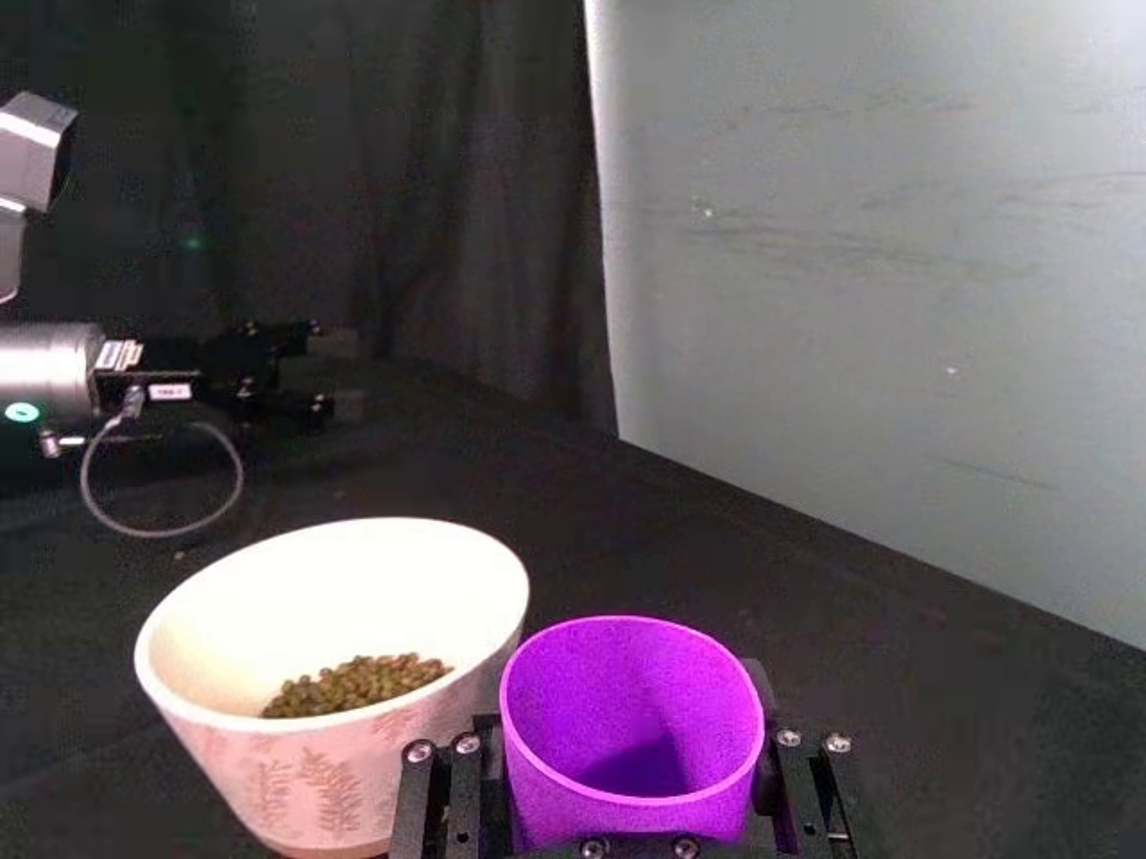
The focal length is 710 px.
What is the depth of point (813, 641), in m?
0.358
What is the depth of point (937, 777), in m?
0.284
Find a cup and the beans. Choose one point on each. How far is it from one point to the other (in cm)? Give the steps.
Cup: at (631, 725), depth ≈ 16.2 cm
Beans: at (360, 680), depth ≈ 29.8 cm
Difference across the image ≈ 11.0 cm
Depth difference = 29.8 − 16.2 = 13.6 cm
Distance = √(difference across the image² + depth difference²) = √(11.0² + 13.6²) = 17.5 cm
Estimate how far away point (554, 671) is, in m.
0.157
